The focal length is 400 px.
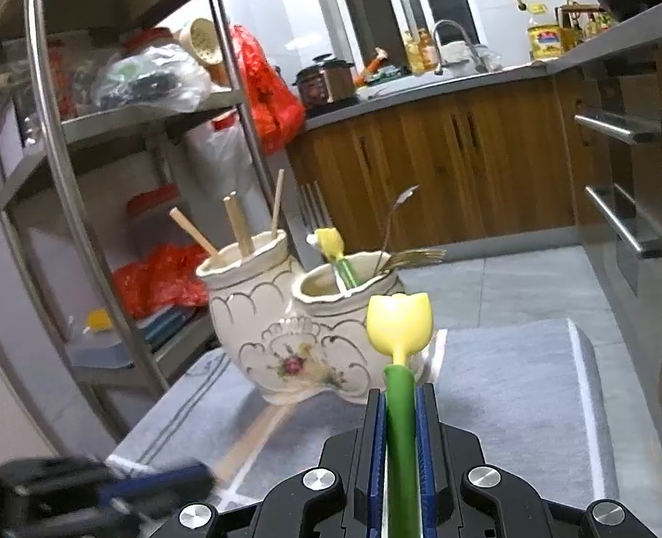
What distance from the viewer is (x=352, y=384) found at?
28.8 centimetres

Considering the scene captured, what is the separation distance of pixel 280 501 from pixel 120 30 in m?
1.346

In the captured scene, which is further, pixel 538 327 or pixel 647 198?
pixel 647 198

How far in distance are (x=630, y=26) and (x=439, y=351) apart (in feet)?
1.729

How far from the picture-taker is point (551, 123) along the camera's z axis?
1.340 m

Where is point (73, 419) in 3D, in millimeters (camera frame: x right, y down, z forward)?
(-634, 330, 772)

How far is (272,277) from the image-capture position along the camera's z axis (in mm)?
306

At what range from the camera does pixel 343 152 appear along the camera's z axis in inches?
67.77

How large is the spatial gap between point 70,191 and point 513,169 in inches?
59.45

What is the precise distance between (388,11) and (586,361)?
232.1 cm

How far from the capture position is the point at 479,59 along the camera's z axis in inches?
66.95

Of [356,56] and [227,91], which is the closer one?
[227,91]

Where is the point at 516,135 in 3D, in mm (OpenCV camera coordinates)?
(712, -546, 1420)

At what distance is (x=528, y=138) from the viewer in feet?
4.607

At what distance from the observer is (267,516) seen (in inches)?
2.64

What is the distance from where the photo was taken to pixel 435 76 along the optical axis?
178.8cm

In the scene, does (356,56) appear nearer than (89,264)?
No

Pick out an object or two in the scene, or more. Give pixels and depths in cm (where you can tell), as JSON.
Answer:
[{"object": "yellow-green utensil", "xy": [334, 255], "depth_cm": 33.2}, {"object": "metal shelf rack", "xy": [74, 164]}, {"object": "holder", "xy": [297, 328], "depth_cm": 29.9}, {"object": "grey striped mat", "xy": [520, 393], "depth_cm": 24.9}]
